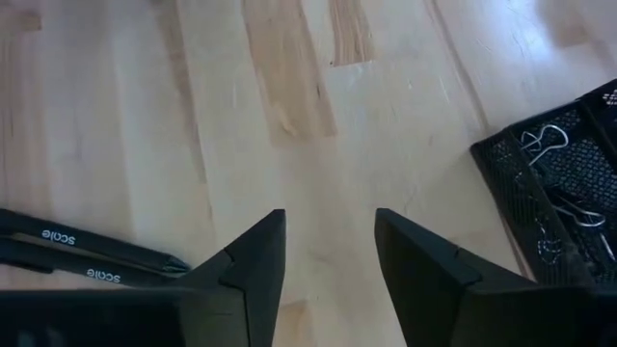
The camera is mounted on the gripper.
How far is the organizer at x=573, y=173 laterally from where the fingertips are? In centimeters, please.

Roughly 14.3 centimeters right.

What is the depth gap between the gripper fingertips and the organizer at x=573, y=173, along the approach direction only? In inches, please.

Around 2.8 inches forward.

